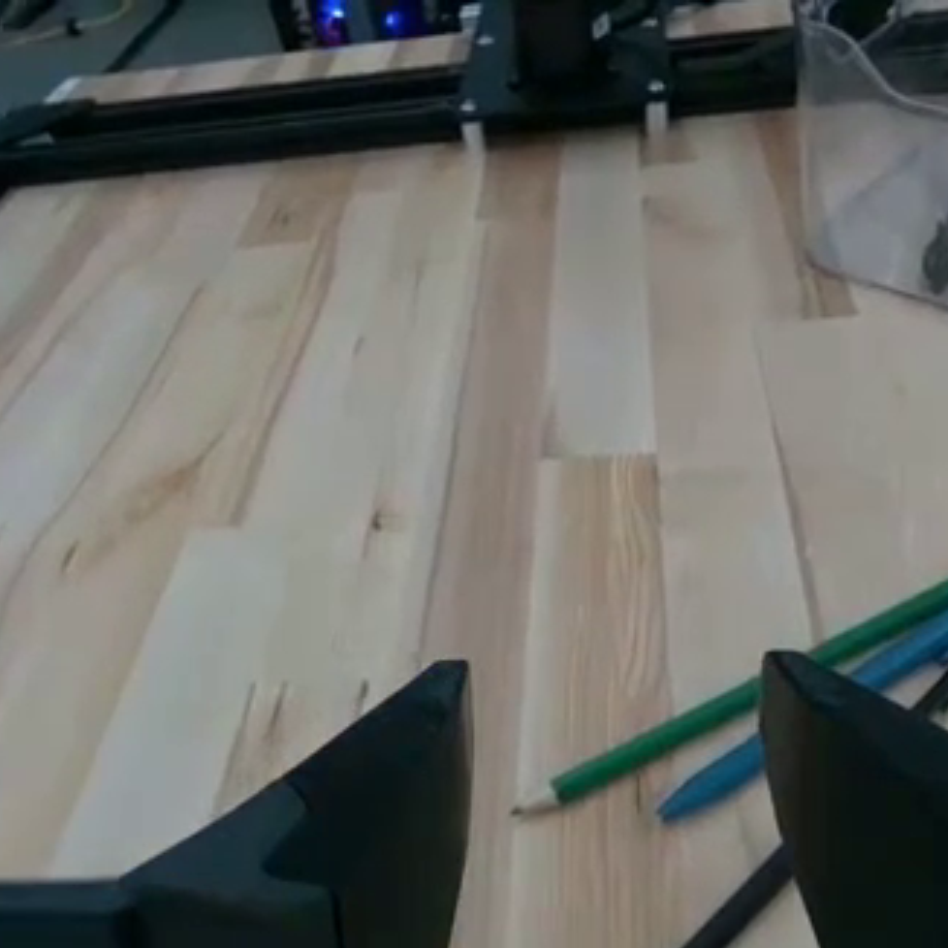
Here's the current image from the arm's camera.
Operator: Mirror the photo across its vertical centre line. From the green pencil near (894, 620), which way is the black pen near (705, 946) now, right or left?
Options: right | left
Robot: right
Operator: Suppose the picture is drawn on a screen starting at its top row. Which shows up first, the green pencil near (894, 620) or the black pen near (705, 946)?
Options: the green pencil | the black pen
Robot: the green pencil
Operator: If something is placed just right of the black pen near (705, 946) in the picture, is it on the side of the black pen near (705, 946) that faces the green pencil near (894, 620)?
Options: no | yes
Robot: yes
